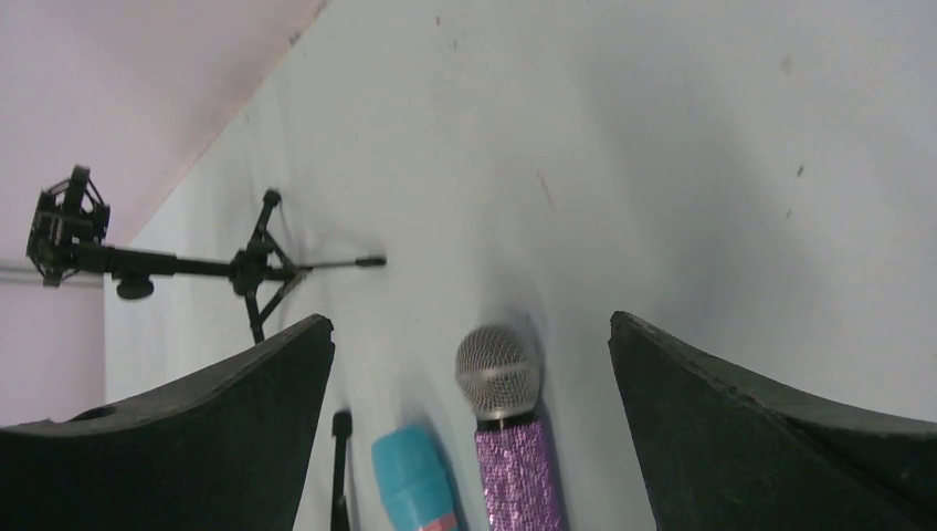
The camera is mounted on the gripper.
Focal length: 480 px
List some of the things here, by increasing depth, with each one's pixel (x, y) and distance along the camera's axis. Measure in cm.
- purple glitter microphone: [498, 375]; 26.1 cm
- blue plastic bottle: [416, 492]; 29.9 cm
- black tripod: [71, 221]; 34.7 cm
- thin black stick: [341, 420]; 39.0 cm

